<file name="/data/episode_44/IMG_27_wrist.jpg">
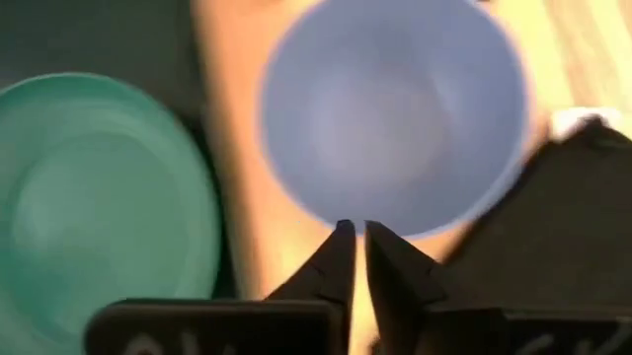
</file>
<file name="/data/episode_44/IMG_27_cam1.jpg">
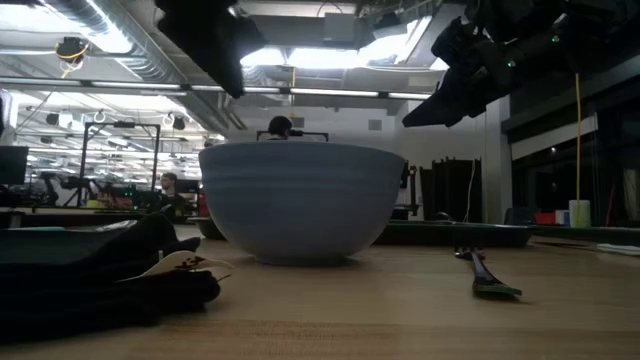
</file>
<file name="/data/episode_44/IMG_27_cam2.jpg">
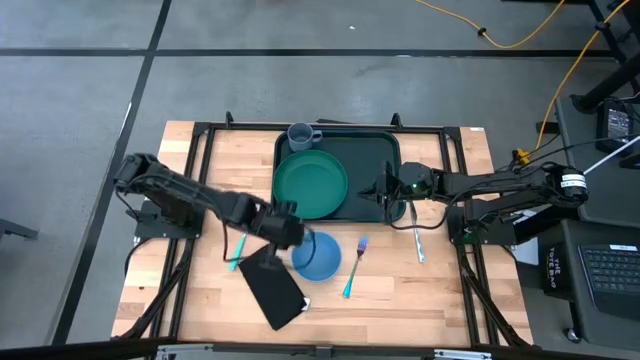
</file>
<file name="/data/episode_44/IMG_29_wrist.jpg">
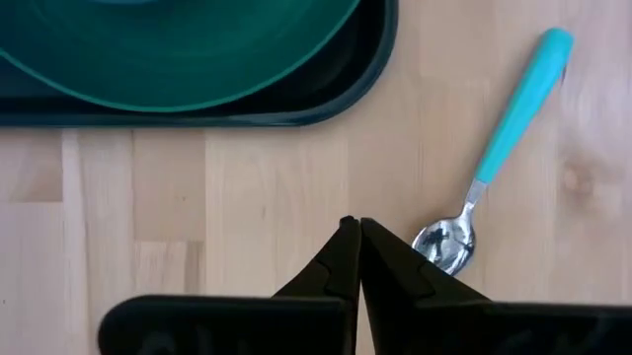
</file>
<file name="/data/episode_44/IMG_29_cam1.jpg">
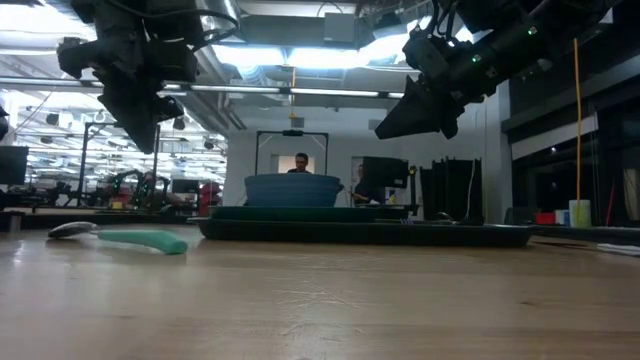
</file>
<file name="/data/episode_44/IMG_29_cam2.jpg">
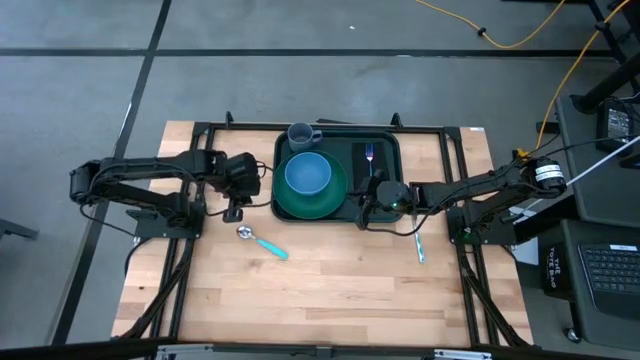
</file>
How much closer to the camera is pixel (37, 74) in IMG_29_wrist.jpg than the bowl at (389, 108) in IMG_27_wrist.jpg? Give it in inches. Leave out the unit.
3.2
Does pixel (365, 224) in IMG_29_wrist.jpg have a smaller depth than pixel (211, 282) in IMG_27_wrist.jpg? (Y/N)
Y.
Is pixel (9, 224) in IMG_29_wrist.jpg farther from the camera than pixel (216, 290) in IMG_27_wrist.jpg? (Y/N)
N.
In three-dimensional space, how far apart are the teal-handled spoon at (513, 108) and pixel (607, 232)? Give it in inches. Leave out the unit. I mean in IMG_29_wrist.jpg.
4.3
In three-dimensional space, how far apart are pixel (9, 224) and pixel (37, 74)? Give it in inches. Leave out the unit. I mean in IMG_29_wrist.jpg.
4.0
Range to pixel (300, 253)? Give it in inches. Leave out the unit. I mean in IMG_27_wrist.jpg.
9.9
